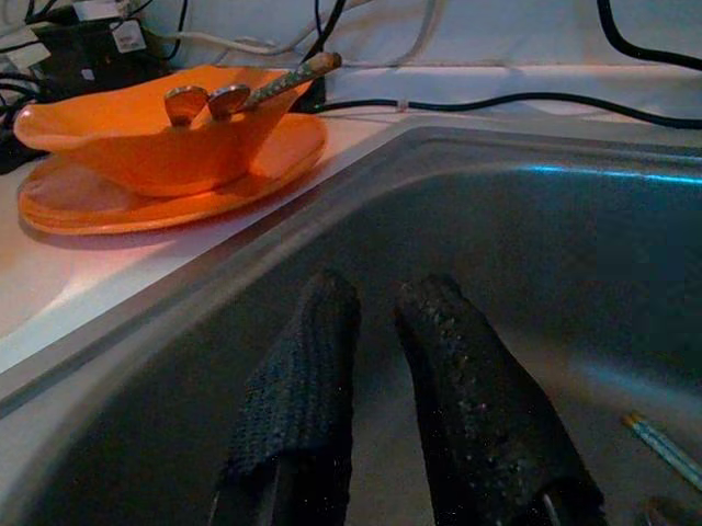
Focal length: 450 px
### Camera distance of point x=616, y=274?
28.9 centimeters

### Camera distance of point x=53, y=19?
54.6 centimeters

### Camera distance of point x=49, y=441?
14.7 centimeters

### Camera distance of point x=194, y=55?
56.4 centimeters

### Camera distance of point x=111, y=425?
16.2 centimeters

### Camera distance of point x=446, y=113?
39.9 centimeters

